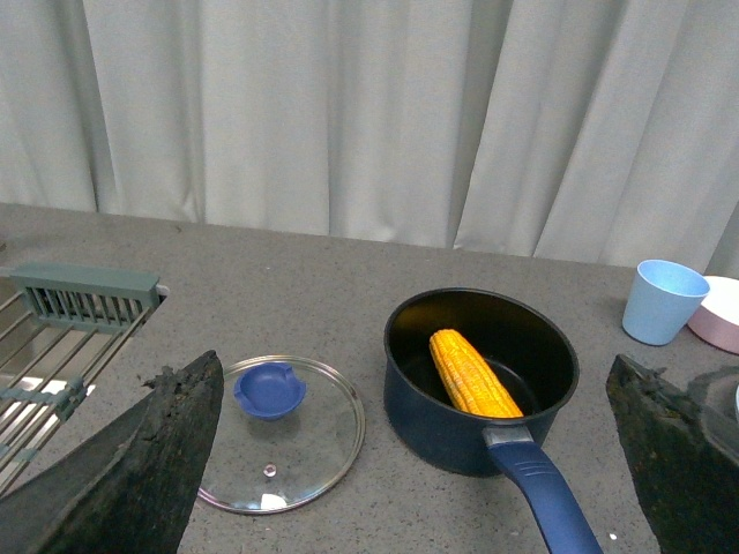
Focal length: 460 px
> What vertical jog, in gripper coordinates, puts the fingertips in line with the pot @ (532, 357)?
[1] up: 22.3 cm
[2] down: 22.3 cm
[2]
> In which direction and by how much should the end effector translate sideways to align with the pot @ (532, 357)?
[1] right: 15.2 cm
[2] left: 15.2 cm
[1]
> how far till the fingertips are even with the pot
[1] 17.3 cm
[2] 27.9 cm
[2]
